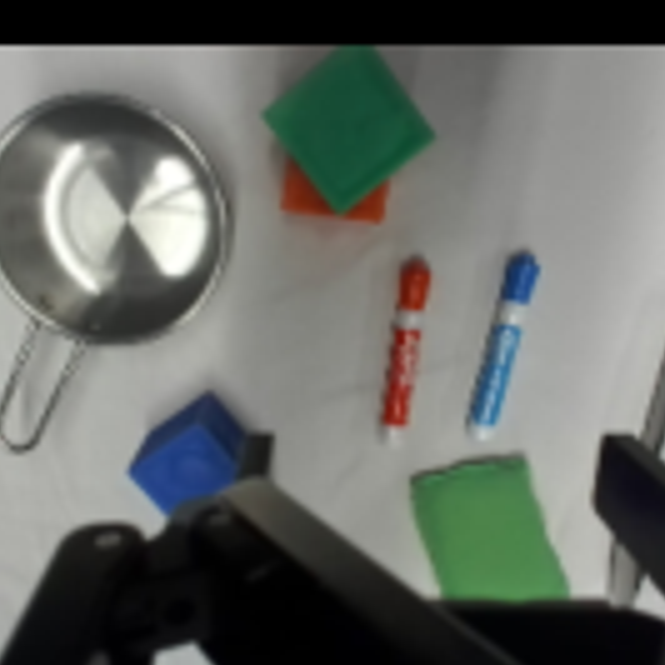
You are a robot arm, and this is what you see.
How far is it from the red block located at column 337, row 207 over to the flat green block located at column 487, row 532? 23.8 centimeters
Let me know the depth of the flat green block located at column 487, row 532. 40.5 centimeters
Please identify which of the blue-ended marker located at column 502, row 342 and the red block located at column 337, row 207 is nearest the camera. The red block
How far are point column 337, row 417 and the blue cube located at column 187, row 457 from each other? 10.7 centimeters
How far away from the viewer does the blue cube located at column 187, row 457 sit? 36.3 centimeters
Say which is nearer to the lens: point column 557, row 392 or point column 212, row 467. Point column 212, row 467
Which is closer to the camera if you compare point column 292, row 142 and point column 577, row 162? Point column 292, row 142
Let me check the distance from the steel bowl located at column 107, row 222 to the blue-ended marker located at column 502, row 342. 26.0 centimeters
